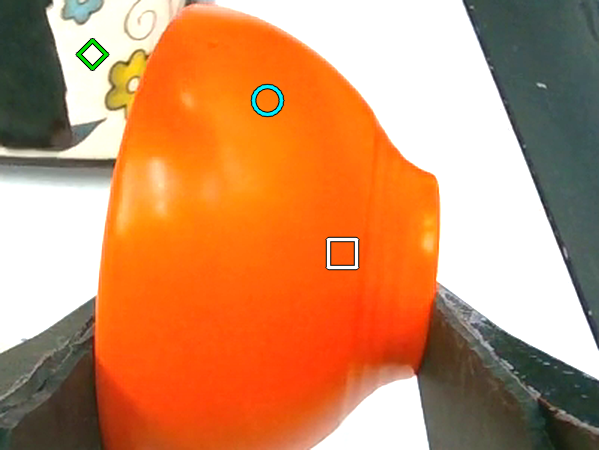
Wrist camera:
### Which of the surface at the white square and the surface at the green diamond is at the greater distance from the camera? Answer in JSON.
{"value": "surface at the green diamond"}

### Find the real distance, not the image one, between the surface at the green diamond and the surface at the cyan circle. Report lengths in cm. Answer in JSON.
{"value_cm": 34.1}

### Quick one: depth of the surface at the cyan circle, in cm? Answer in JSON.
{"value_cm": 11.5}

